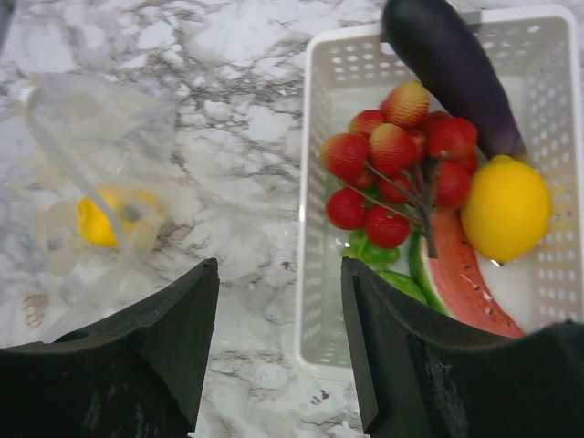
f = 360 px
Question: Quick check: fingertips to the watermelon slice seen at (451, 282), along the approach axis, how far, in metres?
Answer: 0.078 metres

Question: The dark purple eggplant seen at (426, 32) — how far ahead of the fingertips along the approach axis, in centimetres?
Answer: 19.1 centimetres

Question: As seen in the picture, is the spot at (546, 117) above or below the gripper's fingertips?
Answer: above

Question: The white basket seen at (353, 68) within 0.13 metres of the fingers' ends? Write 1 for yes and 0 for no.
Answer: 0

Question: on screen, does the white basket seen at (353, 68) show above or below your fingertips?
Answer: above

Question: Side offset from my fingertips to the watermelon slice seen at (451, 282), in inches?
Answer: right: 5.6 inches

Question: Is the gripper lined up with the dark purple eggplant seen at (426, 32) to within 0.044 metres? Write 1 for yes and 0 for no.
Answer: 0

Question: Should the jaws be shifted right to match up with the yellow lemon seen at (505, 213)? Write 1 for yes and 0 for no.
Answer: 1

